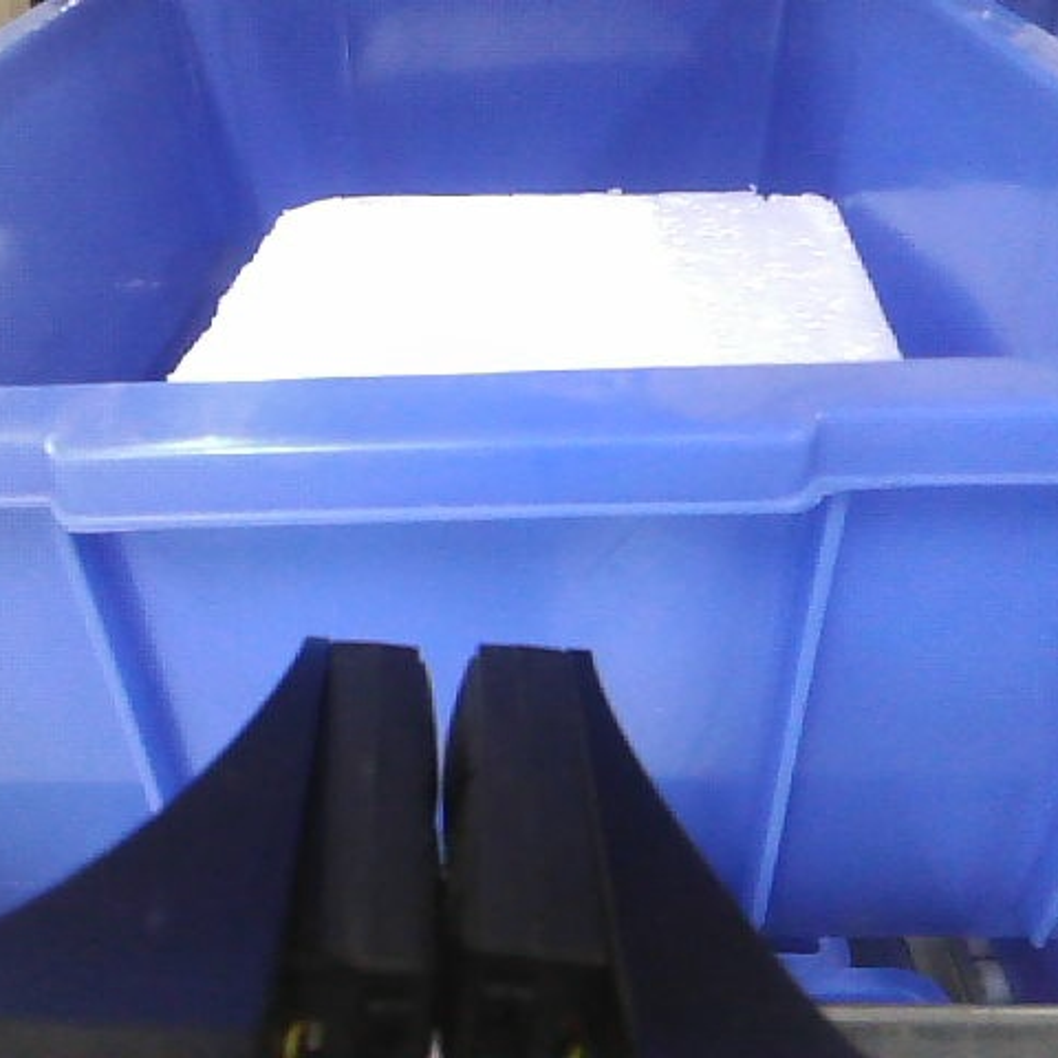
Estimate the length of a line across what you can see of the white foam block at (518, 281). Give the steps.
Physical size ≈ 25.0 cm
Opposite edges: (225, 291), (866, 271)
Size in pixels = √((866 − 225)² + (291 − 271)²) = 641 px
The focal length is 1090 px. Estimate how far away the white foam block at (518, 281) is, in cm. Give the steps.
Depth = focal length × physical size ÷ size in pixels = 1090 × 25.0 ÷ 641 = 42.5 cm
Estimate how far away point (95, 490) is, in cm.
15.9
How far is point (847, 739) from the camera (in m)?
0.225
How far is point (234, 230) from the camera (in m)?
0.626
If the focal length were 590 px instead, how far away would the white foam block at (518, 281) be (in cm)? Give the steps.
Depth = focal length × physical size ÷ size in pixels = 590 × 25.0 ÷ 641 = 23.0 cm
